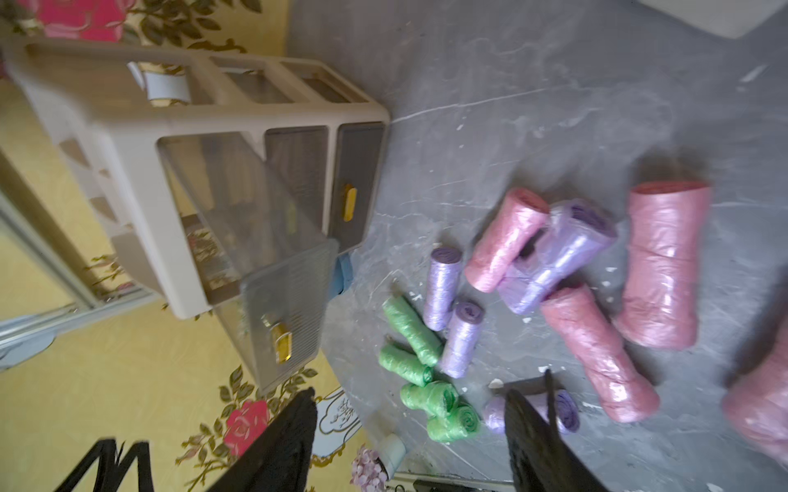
Could you work out how far sideways the hand must move to line up with the crinkled pink roll near (669, 207)? (Unit: cm) Right 15.8cm.
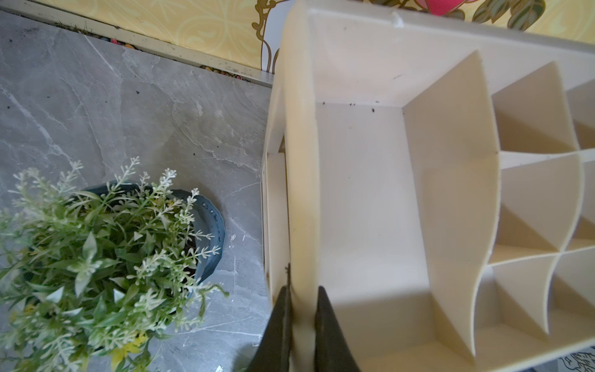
Could you work out how far sideways the hand must move to line up with the organizer near (494, 133)? (Unit: cm) Right 9.6cm.
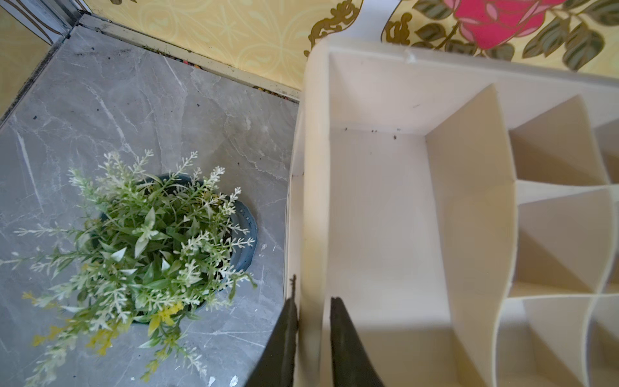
Could you work out how far sideways the hand must move to line up with the potted plant near (157, 257)? (Unit: cm) Left 12.2cm.
